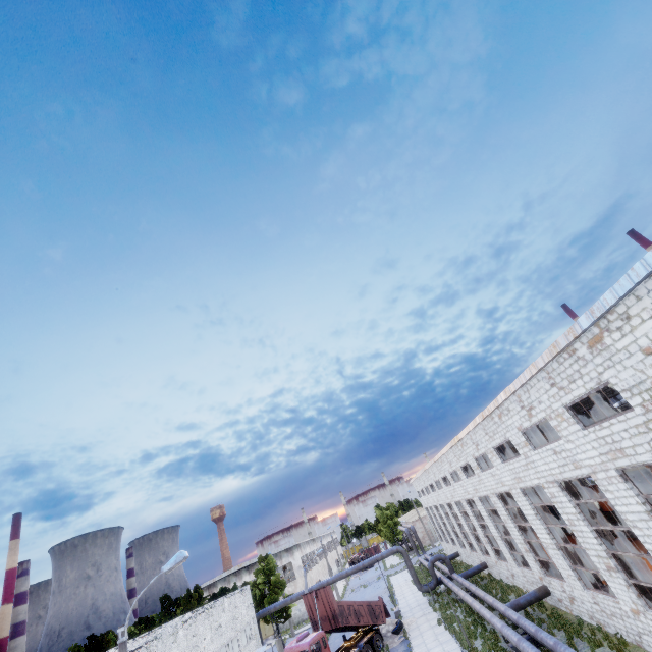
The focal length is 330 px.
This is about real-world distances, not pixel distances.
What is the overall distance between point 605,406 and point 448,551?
102ft

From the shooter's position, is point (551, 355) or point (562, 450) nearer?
point (551, 355)

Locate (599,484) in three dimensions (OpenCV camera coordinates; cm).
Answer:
(1086, 629, 1294)

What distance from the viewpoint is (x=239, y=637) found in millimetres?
28688

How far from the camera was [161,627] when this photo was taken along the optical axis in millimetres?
33438

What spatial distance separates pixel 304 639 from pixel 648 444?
25534 millimetres

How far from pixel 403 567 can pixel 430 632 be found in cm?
3309

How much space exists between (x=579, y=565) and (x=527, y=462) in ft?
22.0

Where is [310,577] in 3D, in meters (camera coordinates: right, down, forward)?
(-2.72, 43.26, 56.16)

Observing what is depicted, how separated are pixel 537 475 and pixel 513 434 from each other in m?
2.19

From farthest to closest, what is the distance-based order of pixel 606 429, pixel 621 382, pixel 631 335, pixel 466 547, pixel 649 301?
pixel 466 547
pixel 606 429
pixel 621 382
pixel 631 335
pixel 649 301

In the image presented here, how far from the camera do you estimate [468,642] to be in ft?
67.2

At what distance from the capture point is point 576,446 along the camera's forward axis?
527 inches

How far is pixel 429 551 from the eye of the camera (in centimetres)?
6034

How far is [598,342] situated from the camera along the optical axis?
10508mm

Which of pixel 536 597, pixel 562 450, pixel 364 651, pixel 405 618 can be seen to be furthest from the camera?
pixel 405 618

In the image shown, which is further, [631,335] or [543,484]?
[543,484]

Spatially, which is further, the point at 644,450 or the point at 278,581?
the point at 278,581

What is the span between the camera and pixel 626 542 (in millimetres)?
17984

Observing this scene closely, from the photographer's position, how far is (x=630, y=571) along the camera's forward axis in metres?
14.3

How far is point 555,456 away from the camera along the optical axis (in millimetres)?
14961

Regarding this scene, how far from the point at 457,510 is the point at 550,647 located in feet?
68.1

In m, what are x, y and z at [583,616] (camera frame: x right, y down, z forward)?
(14.33, 16.20, 18.16)
